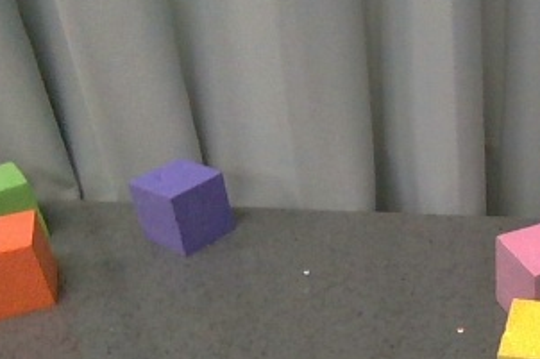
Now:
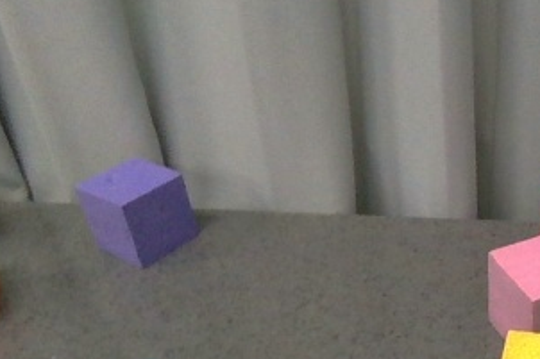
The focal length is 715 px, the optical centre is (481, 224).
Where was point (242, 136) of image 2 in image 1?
[275, 139]
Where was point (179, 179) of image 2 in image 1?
[219, 177]
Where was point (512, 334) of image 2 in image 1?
[516, 302]
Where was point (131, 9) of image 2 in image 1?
[179, 26]
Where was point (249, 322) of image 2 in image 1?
[283, 300]
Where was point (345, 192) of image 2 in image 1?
[367, 190]
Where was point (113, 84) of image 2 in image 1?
[162, 92]
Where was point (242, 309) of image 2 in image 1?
[276, 290]
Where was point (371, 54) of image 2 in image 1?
[391, 66]
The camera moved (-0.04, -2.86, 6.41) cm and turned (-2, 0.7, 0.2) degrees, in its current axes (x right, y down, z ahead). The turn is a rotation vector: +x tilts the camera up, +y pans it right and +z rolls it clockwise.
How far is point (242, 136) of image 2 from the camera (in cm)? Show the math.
In image 1: (275, 139)
Lens distortion: small
Without the rotation = (275, 139) rotated by (2, -0.7, -0.2) degrees = (264, 114)
Shift in x = 264 - 242 = 22 px
Pixels from centre = 264 - 481 = -217 px
Depth = (focal length * move right - pixels from centre * move ahead) / shift = (715 * (-0.04) - (-217) * 6.41) / 22 = (-28.6 - (-1390.97)) / 22 = 1362.37 / 22 = 61.9 cm
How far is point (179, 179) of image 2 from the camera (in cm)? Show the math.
In image 1: (219, 177)
Lens distortion: small
Without the rotation = (219, 177) rotated by (2, -0.7, -0.2) degrees = (208, 153)
Shift in x = 208 - 179 = 29 px
Pixels from centre = 208 - 481 = -273 px
Depth = (focal length * move right - pixels from centre * move ahead) / shift = (715 * (-0.04) - (-273) * 6.41) / 29 = (-28.6 - (-1749.93)) / 29 = 1721.33 / 29 = 59.4 cm
